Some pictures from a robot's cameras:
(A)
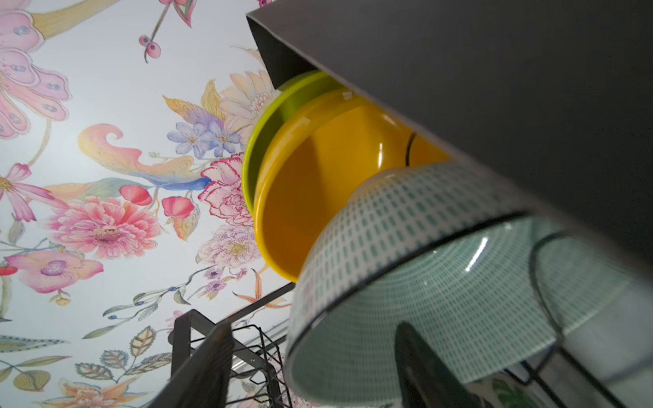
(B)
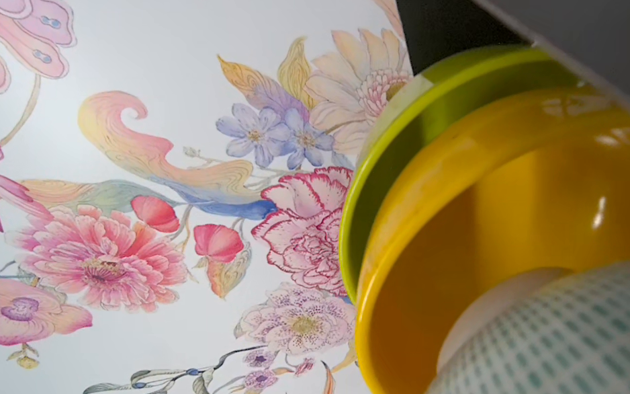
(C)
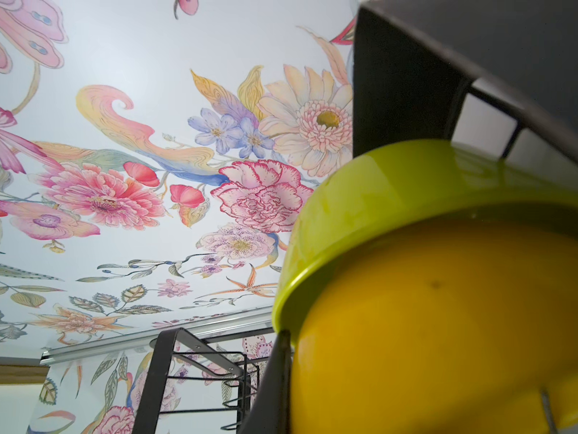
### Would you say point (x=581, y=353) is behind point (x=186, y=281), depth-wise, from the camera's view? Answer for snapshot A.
Nope.

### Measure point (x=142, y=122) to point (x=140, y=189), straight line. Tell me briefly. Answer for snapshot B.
Straight-line distance, point (x=142, y=122) to point (x=140, y=189): 5.4 cm.

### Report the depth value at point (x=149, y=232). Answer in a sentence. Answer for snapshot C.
The range from the camera to point (x=149, y=232) is 35.8 cm.

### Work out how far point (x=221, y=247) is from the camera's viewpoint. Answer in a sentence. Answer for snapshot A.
From where the picture was taken, point (x=221, y=247) is about 45.1 cm away.

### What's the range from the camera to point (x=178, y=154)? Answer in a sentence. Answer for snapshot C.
Looking through the camera, point (x=178, y=154) is about 25.3 cm away.

